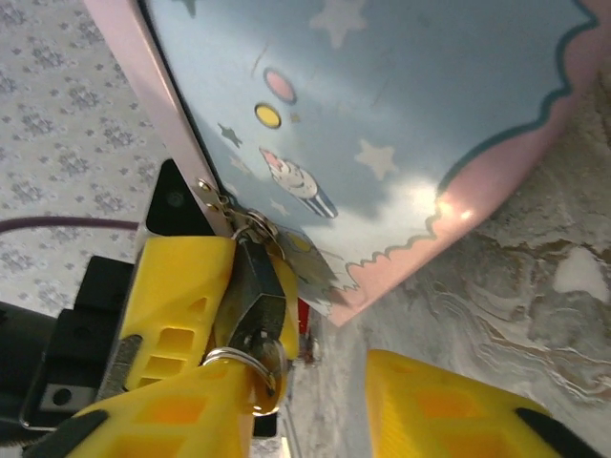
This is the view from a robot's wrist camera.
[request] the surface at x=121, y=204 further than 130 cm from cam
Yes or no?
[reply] No
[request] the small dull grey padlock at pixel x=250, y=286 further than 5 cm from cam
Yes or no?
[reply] Yes
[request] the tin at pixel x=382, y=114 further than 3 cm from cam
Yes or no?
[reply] Yes
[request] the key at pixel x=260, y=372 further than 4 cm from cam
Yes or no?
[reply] Yes
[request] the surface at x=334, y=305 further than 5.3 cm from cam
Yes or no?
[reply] Yes
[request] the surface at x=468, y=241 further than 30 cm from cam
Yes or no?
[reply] No
